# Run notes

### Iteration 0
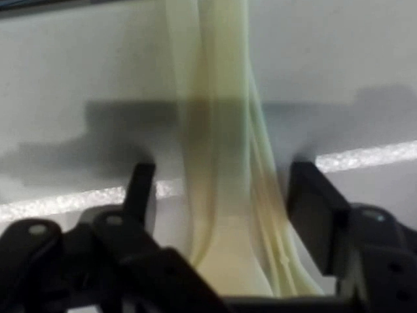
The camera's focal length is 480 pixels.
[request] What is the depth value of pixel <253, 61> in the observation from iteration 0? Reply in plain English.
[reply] Along the camera's viewing axis, pixel <253, 61> in the observation from iteration 0 is 15.5 centimeters out.
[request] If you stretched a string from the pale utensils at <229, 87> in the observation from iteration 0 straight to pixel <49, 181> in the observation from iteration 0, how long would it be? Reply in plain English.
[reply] Straight-line distance, the pale utensils at <229, 87> in the observation from iteration 0 to pixel <49, 181> in the observation from iteration 0: 6.8 centimeters.

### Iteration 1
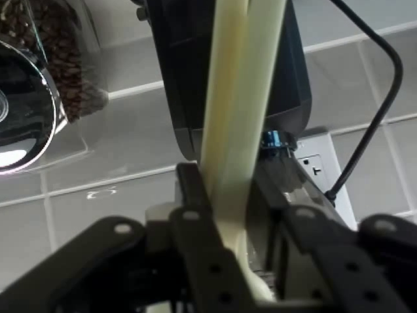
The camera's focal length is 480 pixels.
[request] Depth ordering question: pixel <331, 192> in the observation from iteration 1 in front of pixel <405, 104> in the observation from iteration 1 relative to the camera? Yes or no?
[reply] Yes
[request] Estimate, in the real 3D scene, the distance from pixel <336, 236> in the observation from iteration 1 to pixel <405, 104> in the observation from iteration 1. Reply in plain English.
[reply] The 3D distance between pixel <336, 236> in the observation from iteration 1 and pixel <405, 104> in the observation from iteration 1 comes to 49.7 centimeters.
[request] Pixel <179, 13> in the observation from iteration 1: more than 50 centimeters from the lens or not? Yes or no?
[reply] No
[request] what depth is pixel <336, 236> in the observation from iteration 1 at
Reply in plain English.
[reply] The depth of pixel <336, 236> in the observation from iteration 1 is 12.4 centimeters.
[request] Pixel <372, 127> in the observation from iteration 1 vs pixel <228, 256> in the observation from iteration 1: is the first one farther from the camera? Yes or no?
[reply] Yes
